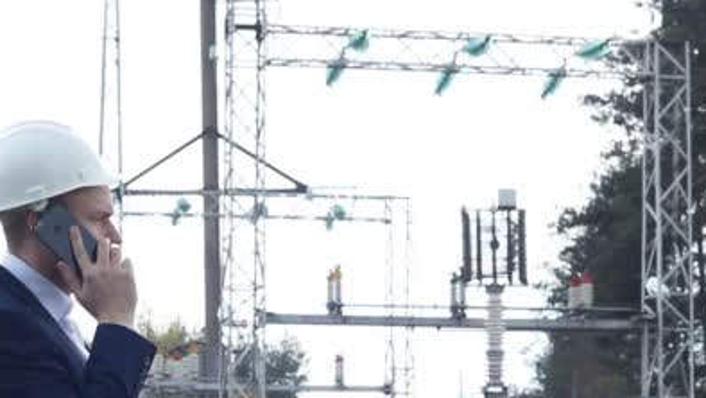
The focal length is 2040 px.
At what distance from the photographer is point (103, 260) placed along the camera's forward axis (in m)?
3.21

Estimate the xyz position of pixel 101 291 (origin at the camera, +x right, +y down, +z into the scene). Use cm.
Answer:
(-40, 15, 322)

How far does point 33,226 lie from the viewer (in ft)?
10.7

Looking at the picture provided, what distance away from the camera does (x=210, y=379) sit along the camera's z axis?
33429 millimetres

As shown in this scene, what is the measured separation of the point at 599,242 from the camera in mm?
46506

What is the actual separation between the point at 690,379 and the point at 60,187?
2684 centimetres

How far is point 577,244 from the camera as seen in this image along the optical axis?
50754 mm

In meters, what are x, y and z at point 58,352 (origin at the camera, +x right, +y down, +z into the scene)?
(-0.46, 0.24, 3.15)

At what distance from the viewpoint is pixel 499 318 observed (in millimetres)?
25568

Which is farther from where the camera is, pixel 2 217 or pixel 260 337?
pixel 260 337

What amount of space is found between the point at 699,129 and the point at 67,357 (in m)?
41.2

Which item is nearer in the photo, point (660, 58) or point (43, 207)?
point (43, 207)

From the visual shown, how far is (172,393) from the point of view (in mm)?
32295

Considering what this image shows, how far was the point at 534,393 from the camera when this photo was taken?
59.6m

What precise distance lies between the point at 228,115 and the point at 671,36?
1634cm

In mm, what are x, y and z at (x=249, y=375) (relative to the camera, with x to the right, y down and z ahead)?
(-1643, 2815, 32441)

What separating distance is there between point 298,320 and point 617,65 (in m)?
6.67

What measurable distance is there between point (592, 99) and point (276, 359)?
13587 mm

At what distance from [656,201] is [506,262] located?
13.1ft

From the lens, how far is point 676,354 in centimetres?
3150

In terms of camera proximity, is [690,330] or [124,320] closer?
[124,320]
